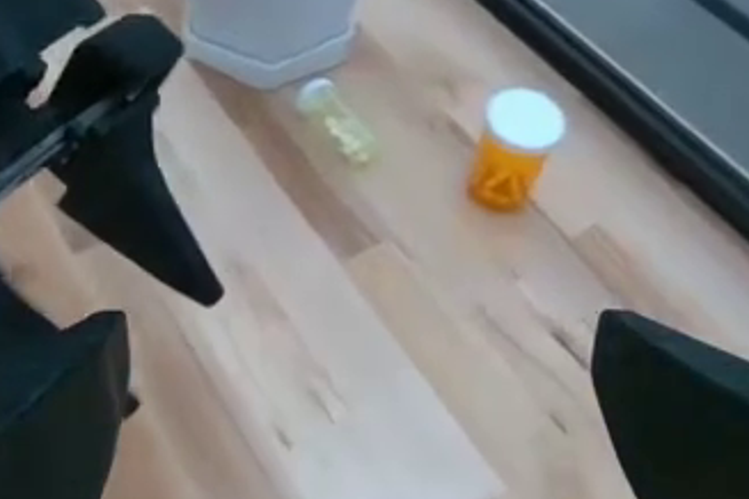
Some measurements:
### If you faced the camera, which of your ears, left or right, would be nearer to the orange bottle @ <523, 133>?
left

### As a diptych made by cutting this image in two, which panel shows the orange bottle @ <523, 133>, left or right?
right

